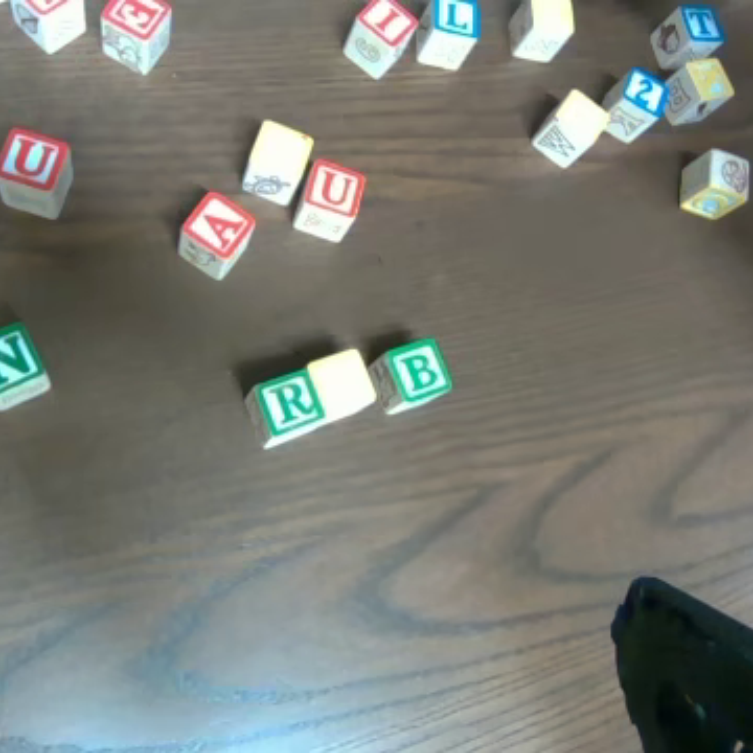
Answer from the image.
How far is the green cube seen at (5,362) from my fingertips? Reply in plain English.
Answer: The gap between the jaw tips and the green cube seen at (5,362) is about 0.258m.
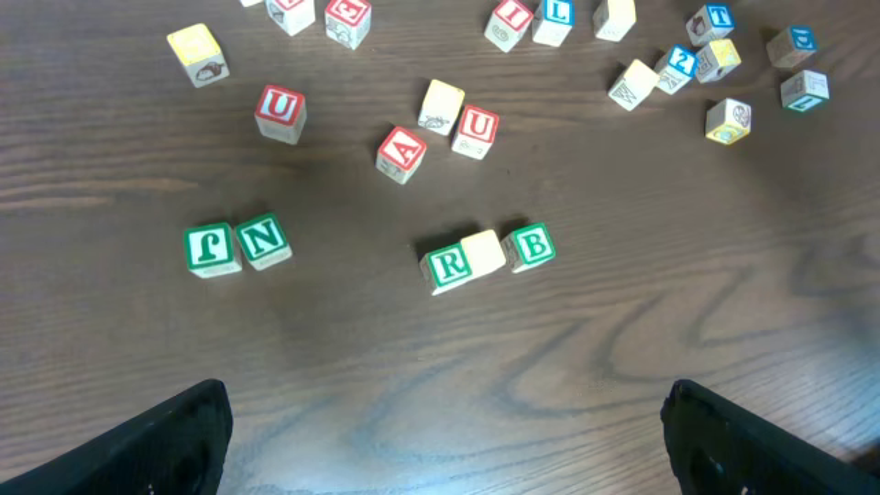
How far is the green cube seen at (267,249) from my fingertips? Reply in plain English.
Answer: The gap between the jaw tips and the green cube seen at (267,249) is about 0.255m.
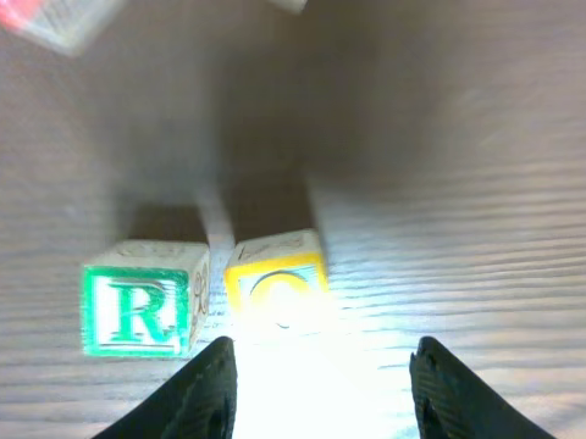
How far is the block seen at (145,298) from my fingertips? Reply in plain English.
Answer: The gap between the jaw tips and the block seen at (145,298) is about 0.054m.
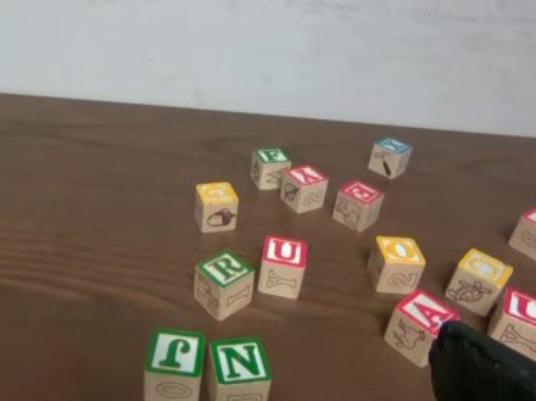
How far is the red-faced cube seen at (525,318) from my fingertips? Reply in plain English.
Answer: The gap between the jaw tips and the red-faced cube seen at (525,318) is about 0.284m.
